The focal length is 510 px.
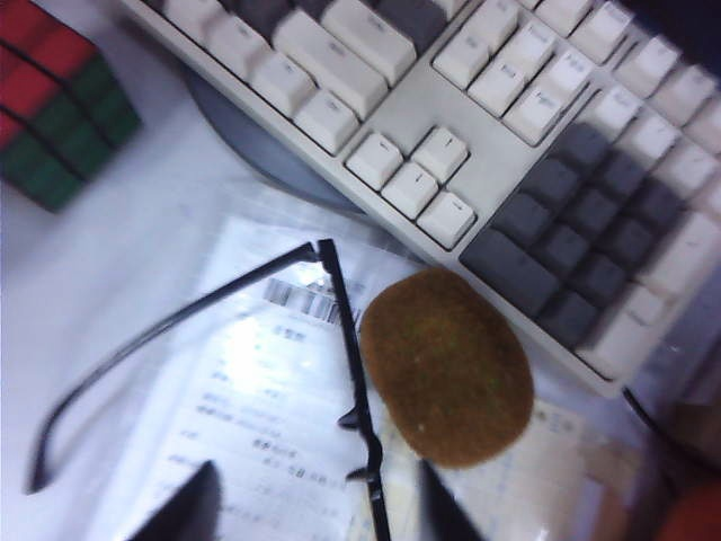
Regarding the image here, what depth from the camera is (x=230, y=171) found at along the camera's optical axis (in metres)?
0.240

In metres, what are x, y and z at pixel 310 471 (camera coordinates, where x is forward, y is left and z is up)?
(0.208, 0.023, -0.082)

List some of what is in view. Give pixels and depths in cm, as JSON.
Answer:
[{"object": "keyboard", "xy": [508, 135], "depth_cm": 21.4}]

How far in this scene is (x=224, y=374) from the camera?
21.4 cm

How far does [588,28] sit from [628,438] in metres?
0.179

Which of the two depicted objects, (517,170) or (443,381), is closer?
(443,381)

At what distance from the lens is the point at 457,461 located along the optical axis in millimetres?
175

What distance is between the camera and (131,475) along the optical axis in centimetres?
20.4

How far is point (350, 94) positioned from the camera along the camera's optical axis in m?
0.212

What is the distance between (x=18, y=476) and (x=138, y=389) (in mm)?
55

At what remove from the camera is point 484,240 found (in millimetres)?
206

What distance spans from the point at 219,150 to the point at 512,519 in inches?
8.17

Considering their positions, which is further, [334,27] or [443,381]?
[334,27]

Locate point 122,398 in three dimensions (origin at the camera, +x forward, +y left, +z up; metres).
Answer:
(0.213, 0.101, -0.053)

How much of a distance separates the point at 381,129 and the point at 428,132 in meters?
0.020

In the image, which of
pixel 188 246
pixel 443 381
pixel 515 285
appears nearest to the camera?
pixel 443 381

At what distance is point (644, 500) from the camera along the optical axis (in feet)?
0.738

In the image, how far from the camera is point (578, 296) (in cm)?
20.3
